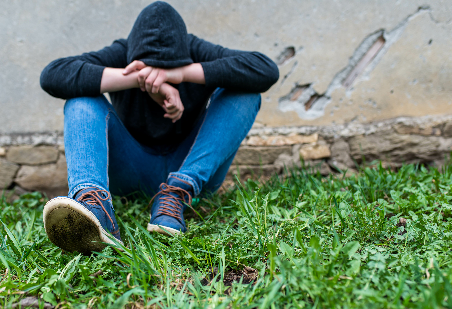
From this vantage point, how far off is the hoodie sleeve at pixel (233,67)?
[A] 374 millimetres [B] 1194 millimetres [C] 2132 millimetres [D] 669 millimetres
[B] 1194 millimetres
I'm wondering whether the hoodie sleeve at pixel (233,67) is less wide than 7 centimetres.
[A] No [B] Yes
[A] No
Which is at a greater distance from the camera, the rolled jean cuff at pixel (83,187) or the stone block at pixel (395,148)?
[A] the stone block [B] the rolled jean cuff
[A] the stone block
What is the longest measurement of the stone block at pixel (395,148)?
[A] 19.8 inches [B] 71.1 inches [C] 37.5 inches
[A] 19.8 inches
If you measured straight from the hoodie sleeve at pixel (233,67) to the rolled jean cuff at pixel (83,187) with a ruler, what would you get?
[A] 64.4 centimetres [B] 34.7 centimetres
[A] 64.4 centimetres
